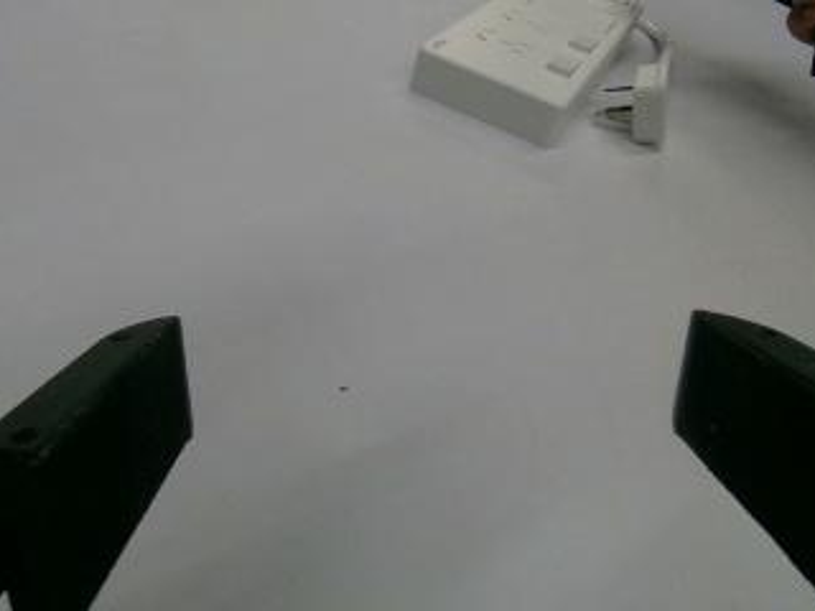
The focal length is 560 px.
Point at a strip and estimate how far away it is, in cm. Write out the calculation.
Position in the image: (528, 49)
Endpoints: (413, 73), (668, 73)
Apparent size = 668 - 413 = 255 px
Physical size: about 15.1 cm
Distance from the camera = focal length * physical size / apparent size = 560 * 15.1 / 255 = 33.2 cm
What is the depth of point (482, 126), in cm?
30.3
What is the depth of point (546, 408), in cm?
18.4
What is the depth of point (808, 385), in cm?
7.0
